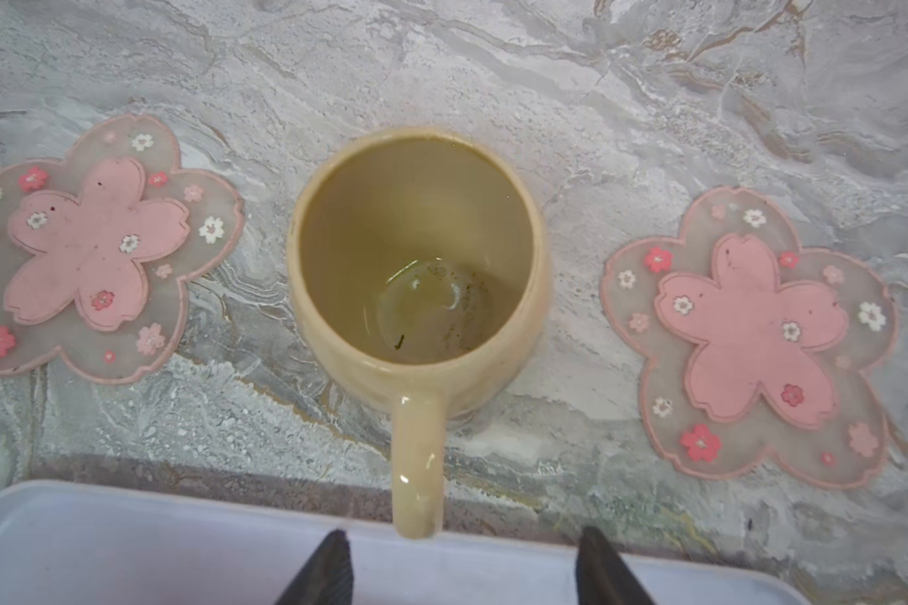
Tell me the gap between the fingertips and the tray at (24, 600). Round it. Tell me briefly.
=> Something like 23 cm.
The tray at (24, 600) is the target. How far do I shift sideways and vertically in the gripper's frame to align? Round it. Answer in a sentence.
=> The gripper should go 19 cm to the left and 11 cm down.
